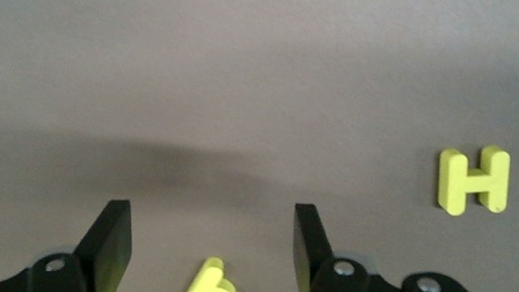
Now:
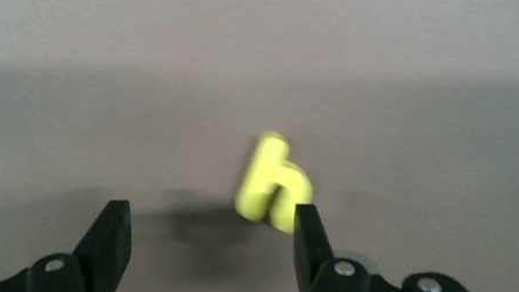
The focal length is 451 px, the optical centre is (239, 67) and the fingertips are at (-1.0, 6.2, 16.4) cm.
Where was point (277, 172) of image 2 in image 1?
[213, 291]
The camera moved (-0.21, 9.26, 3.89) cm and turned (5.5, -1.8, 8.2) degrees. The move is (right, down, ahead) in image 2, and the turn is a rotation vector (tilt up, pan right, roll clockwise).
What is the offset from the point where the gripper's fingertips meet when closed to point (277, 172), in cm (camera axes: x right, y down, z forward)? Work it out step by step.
Same point in image 1: (213, 291)
Lens distortion: small
Corrected for the turn = (213, 291) rotated by (-5.5, 1.8, -8.2) degrees = (263, 348)
Disparity in y = 348 - 172 = 176 px
Pixels from centre = 348 - 67 = 281 px
Depth = (focal length * move down - pixels from centre * move ahead) / disparity = (451 * 9.26 - 281 * 3.89) / 176 = (4176.26 - 1093.09) / 176 = 3083.17 / 176 = 17.5 cm
Right of the camera = (x - centre x) * depth / focal length = (277 - 239) * 17.5 / 451 = 1.5 cm
Down from the camera = (y - centre y) * depth / focal length = (172 - 67) * 17.5 / 451 = 4.1 cm
Offset = (right, down, depth) - fingertips = (1.5, 4.1, 17.5) - (-1.0, 6.2, 16.4) = (2.5, -2.1, 1.1) cm
Would closing now pinch that exact spot? no
